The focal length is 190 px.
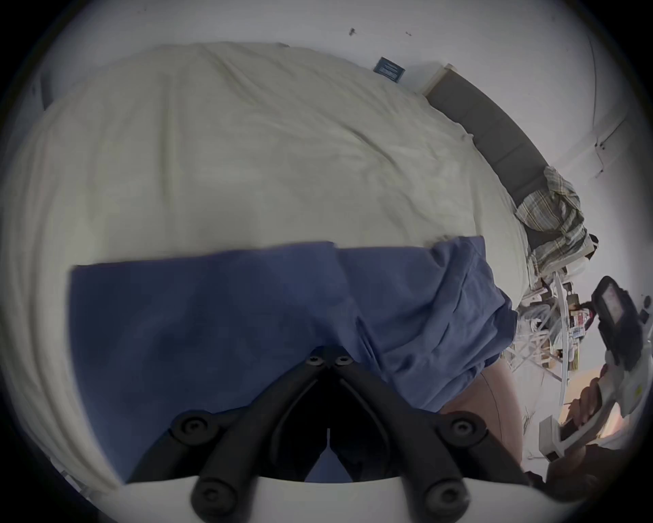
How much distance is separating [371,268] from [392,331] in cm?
5.7

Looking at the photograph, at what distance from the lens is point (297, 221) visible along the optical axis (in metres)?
0.149

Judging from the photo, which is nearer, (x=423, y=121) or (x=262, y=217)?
(x=262, y=217)

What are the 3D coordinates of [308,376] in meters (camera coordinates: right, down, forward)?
(-0.008, 0.049, 0.074)

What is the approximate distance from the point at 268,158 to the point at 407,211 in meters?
0.170

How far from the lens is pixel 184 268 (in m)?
0.100

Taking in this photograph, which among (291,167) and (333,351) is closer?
(333,351)

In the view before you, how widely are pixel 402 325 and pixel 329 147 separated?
203 mm

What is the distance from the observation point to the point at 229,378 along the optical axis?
0.093m

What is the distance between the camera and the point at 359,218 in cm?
17.9

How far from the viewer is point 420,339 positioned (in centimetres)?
15.6

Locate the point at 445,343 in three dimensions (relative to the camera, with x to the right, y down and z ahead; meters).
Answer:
(0.129, 0.089, 0.174)

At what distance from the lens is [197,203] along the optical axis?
11.8 cm

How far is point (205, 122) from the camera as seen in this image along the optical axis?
0.467 ft

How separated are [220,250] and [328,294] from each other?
3.14 inches

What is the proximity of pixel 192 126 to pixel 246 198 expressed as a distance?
4.66 inches

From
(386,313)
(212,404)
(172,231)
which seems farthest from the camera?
(386,313)

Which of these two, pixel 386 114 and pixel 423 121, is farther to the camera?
pixel 423 121

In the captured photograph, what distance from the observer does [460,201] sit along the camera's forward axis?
0.318m

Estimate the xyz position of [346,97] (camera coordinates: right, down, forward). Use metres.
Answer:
(0.038, -0.326, 0.291)

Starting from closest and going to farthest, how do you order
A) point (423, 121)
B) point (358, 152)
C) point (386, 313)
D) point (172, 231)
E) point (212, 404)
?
point (212, 404), point (172, 231), point (386, 313), point (358, 152), point (423, 121)

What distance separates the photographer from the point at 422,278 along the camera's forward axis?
181 millimetres

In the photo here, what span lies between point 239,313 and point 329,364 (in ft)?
0.205
